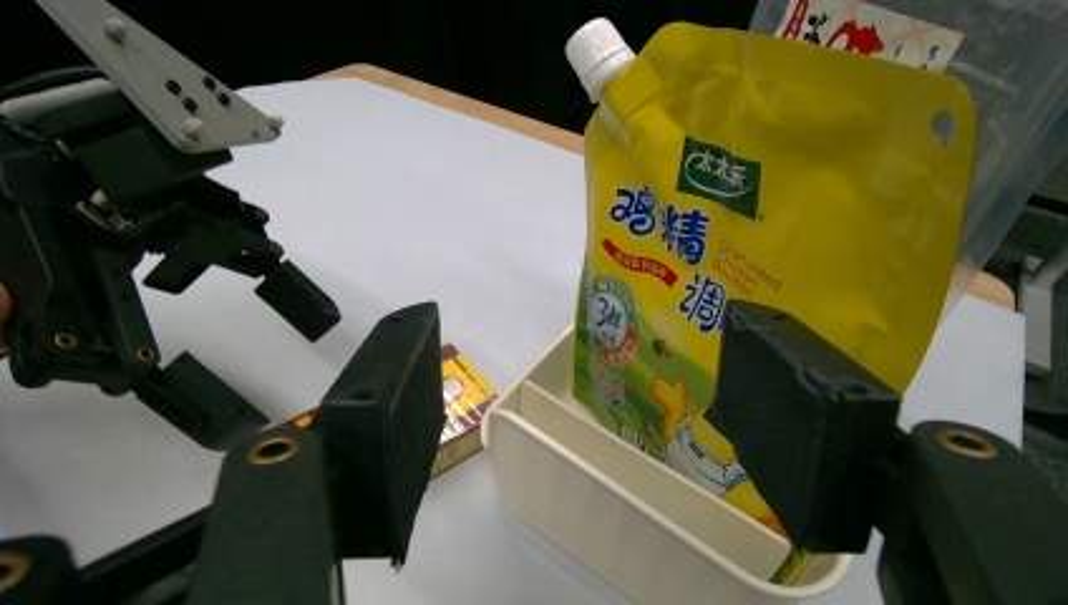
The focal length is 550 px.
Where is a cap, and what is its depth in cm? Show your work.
Position in the image: (598, 54)
Edges: (579, 74), (618, 34)
Span in the image = sqrt((618 - 579)^2 + (74 - 34)^2) = 56 px
True span: about 1.9 cm
Depth = focal length * true span / span in the image = 550 * 1.9 / 56 = 18.7 cm
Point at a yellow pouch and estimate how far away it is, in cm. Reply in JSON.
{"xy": [779, 149], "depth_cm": 15.5}
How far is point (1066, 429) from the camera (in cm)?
111.3
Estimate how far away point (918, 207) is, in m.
0.122
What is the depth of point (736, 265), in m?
0.185
